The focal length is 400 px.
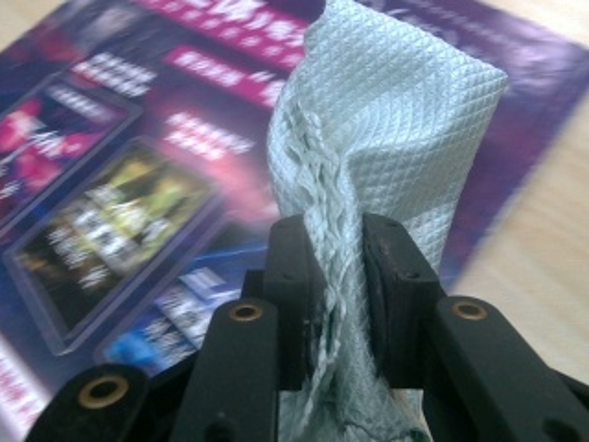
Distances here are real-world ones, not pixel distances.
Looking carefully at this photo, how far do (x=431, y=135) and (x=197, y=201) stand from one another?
7.3 cm

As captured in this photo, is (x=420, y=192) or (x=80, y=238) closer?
(x=420, y=192)

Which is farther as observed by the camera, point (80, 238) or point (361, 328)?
point (80, 238)

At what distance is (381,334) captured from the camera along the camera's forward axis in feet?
0.249

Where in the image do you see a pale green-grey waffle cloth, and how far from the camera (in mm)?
(385, 139), 94 mm

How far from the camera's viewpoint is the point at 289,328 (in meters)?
0.072

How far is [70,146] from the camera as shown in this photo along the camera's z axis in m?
0.141

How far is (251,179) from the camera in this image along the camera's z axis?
130mm

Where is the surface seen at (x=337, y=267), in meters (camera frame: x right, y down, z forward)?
(0.009, 0.010, 0.084)

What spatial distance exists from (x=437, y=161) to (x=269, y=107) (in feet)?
0.221

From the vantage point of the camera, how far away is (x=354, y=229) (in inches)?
3.44

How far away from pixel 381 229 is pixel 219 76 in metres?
0.095

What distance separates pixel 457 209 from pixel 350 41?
6.4 centimetres

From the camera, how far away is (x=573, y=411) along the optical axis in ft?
0.155

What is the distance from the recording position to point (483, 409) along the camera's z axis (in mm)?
51

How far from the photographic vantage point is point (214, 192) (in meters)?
0.129

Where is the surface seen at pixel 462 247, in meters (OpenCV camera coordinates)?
(0.052, 0.008, 0.124)
